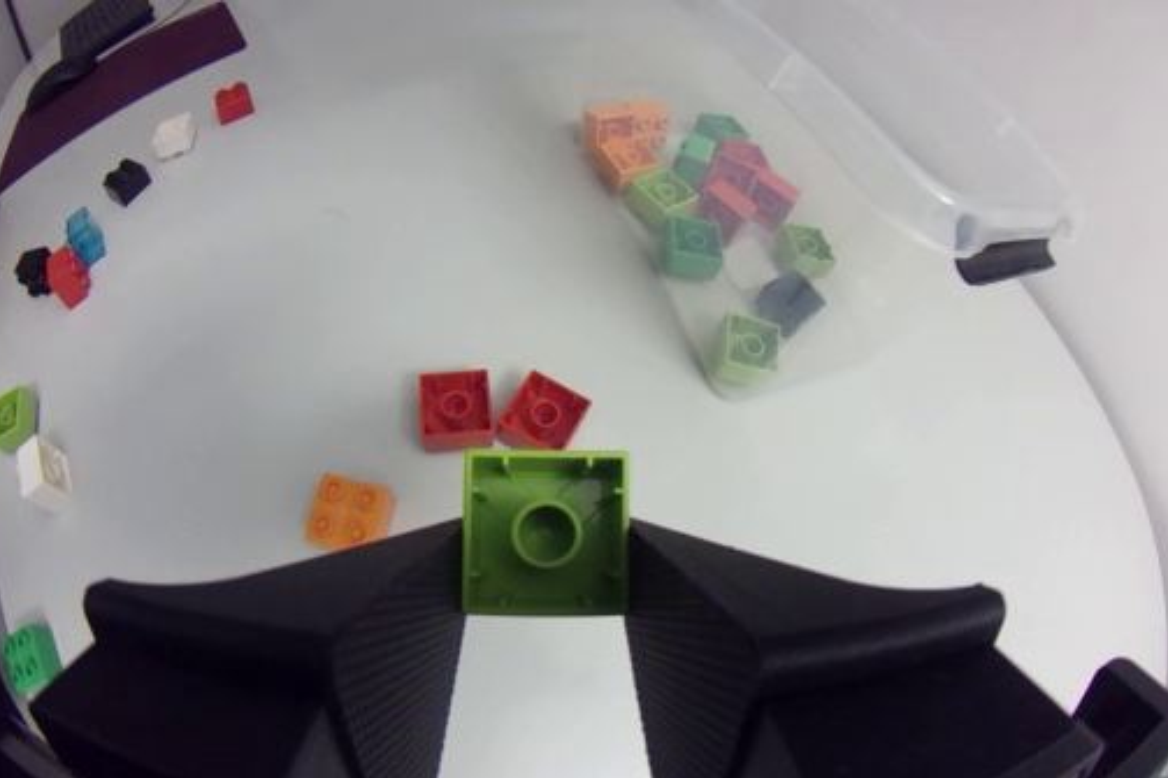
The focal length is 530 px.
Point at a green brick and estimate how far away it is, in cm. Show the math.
Location: (544, 495)
Edge pixels: (545, 451), (545, 614)
Size in the image = 614 − 451 = 163 px
Real size ≈ 3.1 cm
Depth = focal length × real size ÷ size in the image = 530 × 3.1 ÷ 163 = 10.1 cm
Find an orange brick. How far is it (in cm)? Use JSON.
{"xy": [349, 519], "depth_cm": 20.5}
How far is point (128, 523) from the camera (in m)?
0.20
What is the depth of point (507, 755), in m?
0.18
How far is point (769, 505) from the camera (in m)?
0.25
